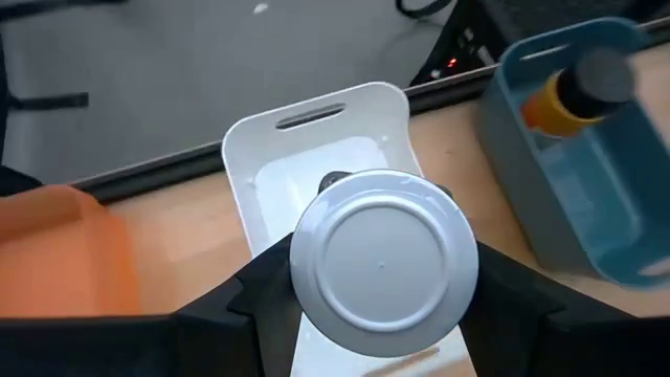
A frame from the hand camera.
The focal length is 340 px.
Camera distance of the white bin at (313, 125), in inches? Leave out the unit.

10.6

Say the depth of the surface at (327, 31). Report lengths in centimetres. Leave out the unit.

121.5

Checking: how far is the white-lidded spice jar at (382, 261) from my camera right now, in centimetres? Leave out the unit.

7.9

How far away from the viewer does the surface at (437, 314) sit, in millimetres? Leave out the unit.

78

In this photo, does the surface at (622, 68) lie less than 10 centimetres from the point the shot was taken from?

No

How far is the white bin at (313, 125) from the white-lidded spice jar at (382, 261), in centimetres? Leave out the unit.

20.6

